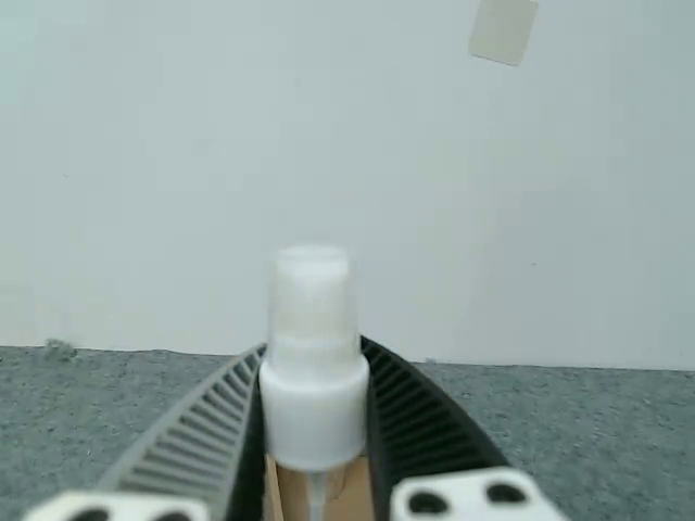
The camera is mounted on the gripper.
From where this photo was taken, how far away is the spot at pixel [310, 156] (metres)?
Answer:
~0.476 metres
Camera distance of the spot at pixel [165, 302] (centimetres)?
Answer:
~52.9 centimetres
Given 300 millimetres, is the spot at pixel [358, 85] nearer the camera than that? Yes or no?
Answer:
No
